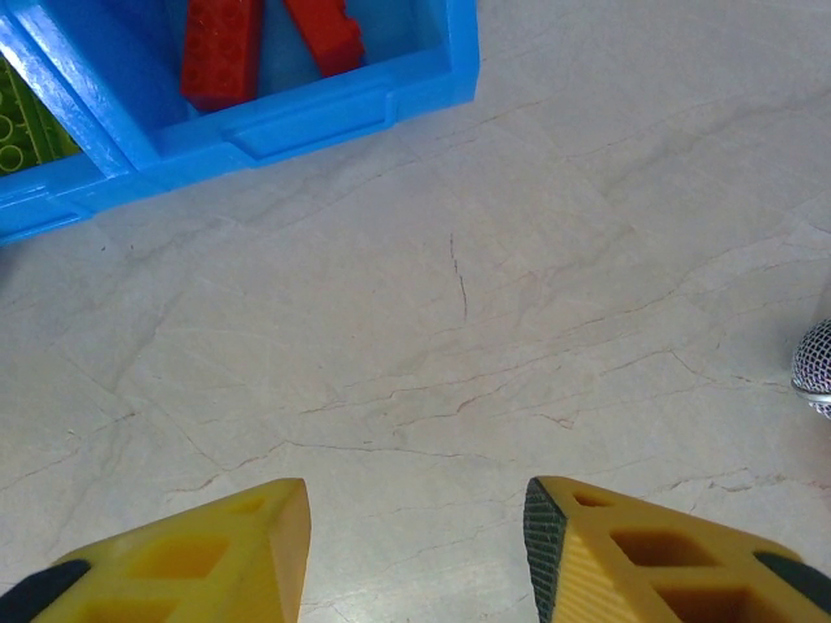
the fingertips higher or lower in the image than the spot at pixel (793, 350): Lower.
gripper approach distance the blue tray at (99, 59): 140 millimetres.
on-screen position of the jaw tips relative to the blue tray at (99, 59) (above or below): Below.
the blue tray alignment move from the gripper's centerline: 116 millimetres left and 74 millimetres up.
